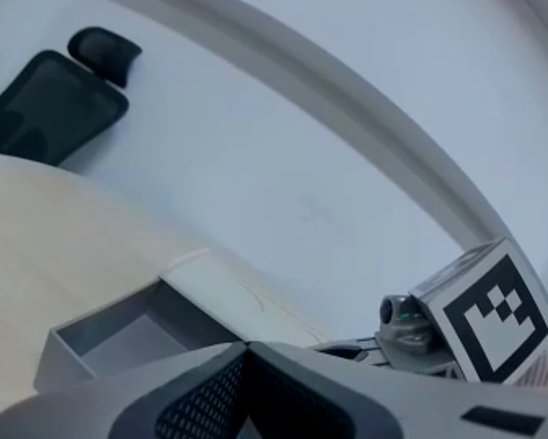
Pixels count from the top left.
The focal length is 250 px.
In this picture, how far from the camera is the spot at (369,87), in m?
Around 0.785 meters.

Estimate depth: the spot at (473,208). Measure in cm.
I'd estimate 96.8 centimeters.

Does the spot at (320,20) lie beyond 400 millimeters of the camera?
Yes.

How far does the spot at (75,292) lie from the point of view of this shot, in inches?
Around 7.7 inches.

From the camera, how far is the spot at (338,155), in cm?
Looks like 94.0 centimeters.

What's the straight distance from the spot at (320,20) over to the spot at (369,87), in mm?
About 301 millimeters, straight-line.

